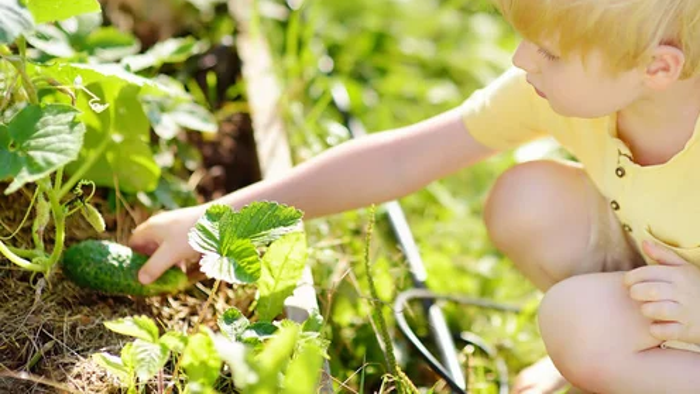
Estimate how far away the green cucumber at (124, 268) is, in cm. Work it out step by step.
Endpoints: (63, 252), (188, 286)
Physical size ≈ 10.0 cm
Size in the image = √((188 - 63)² + (286 - 252)²) = 130 px
Focal length ≈ 1880 px
Distance = focal length × physical size / size in the image = 1880 × 10.0 / 130 = 144.6 cm
